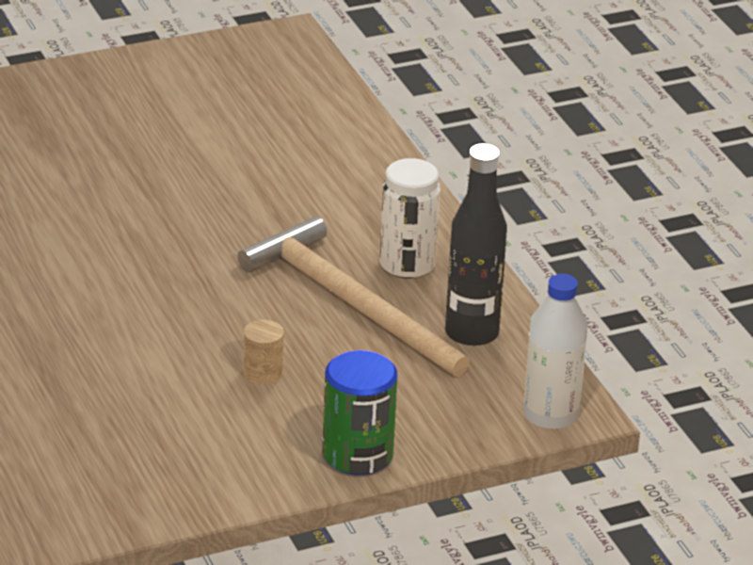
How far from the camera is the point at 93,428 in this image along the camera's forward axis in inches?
121.69

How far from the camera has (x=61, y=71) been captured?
12.059ft

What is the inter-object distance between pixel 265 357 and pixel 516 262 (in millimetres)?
1642

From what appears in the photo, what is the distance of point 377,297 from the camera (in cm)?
326.3

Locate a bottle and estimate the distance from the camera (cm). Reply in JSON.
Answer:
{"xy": [477, 255], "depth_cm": 316.9}

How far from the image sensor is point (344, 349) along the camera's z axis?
10.570ft

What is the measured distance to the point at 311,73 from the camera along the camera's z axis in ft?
12.117

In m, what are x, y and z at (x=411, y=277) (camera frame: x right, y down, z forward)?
(0.040, -0.006, 3.332)

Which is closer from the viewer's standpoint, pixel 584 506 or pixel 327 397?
pixel 327 397

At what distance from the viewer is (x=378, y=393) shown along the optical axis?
2985 millimetres

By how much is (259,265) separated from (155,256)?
0.121 m

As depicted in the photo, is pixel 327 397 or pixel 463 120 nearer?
pixel 327 397

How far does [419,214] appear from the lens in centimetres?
328.2

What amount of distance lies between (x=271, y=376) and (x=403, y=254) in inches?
9.62

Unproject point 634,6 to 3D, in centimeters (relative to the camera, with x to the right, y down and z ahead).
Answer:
(47.3, -50.6, 544.2)

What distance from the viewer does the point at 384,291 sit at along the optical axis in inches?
130.50

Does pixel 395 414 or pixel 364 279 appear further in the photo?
pixel 364 279

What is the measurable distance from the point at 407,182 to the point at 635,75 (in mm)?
2030
